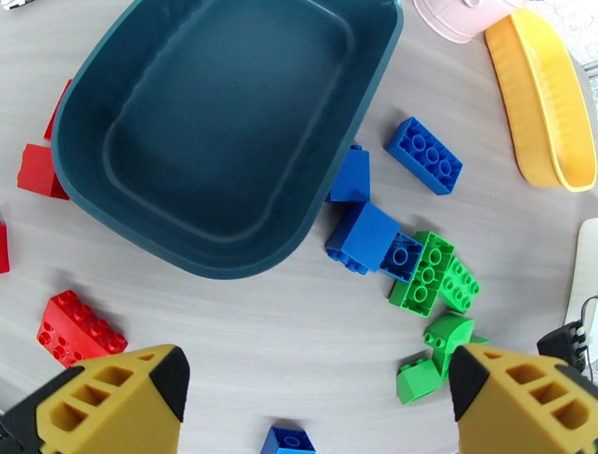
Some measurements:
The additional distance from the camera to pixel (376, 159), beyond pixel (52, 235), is seventy-seven millimetres.
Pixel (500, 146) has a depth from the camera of two hundred ninety-eight millimetres.
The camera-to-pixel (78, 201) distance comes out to one hundred twenty-eight millimetres.
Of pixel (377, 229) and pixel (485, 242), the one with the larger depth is pixel (485, 242).
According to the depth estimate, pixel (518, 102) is two hundred sixty-nine millimetres from the camera.
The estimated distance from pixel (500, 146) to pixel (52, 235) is four hundred thirty-eight millimetres.
